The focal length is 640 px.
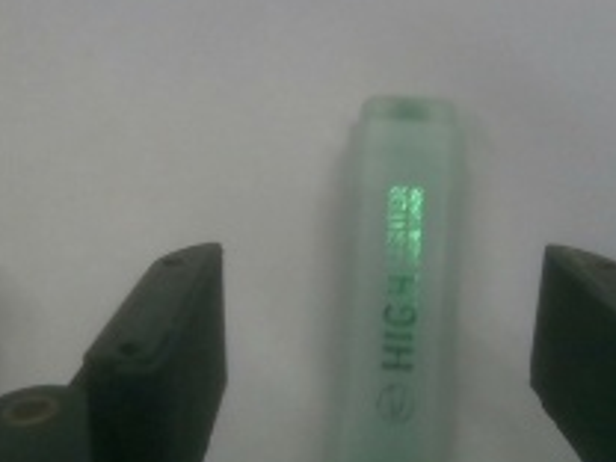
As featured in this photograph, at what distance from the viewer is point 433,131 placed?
0.431 ft

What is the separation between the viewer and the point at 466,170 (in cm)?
14.6

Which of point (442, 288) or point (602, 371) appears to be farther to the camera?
point (442, 288)

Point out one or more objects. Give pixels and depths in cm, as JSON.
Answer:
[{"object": "green highlighter", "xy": [407, 336], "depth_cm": 12.2}]

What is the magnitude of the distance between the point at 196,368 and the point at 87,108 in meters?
0.096

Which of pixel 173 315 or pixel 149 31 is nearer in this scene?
pixel 173 315

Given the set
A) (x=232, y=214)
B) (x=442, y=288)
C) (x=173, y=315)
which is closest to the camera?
(x=173, y=315)

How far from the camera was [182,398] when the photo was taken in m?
0.075

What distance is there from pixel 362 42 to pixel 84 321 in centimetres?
9.2

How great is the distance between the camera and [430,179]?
0.424 feet

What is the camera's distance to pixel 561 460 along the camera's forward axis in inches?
5.07

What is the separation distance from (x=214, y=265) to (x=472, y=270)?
0.067 m

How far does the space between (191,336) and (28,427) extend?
0.073 ft

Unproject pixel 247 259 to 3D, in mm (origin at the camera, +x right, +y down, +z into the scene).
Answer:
(-14, 6, 145)

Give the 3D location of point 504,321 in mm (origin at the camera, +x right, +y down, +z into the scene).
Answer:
(42, 19, 137)

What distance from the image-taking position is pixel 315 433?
134mm

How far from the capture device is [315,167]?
149 mm

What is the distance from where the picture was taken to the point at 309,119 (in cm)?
15.2
